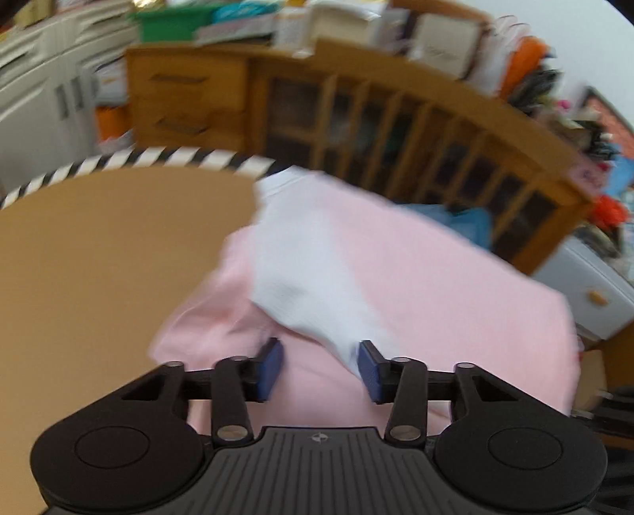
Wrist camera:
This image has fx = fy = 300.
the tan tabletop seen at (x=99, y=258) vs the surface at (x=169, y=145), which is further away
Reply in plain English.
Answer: The surface at (x=169, y=145) is further.
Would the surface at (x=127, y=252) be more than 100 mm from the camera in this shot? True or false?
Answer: true
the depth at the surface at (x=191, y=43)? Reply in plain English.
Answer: Depth: 455 mm.
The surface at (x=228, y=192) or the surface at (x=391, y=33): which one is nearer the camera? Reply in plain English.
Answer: The surface at (x=228, y=192) is in front.
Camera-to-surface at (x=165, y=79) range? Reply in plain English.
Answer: Approximately 529 mm.
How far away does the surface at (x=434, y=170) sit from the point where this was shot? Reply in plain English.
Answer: 478 mm, roughly.
